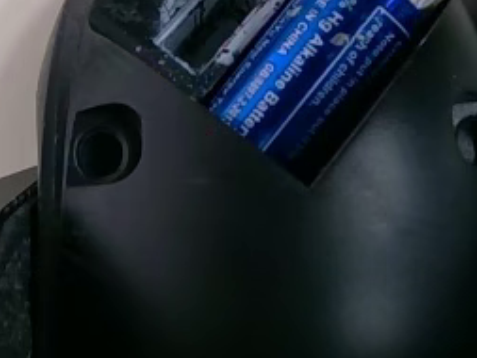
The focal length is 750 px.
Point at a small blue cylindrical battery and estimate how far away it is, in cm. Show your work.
Position in the image: (328, 53)
Edge pixels: (288, 4), (387, 78)
Size in the image = sqrt((387 - 288)**2 + (78 - 4)**2) = 124 px
True size ~ 1.3 cm
Distance = focal length * true size / size in the image = 750 * 1.3 / 124 = 7.9 cm
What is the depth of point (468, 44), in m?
0.084
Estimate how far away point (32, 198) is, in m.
0.083
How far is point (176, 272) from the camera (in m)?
0.077
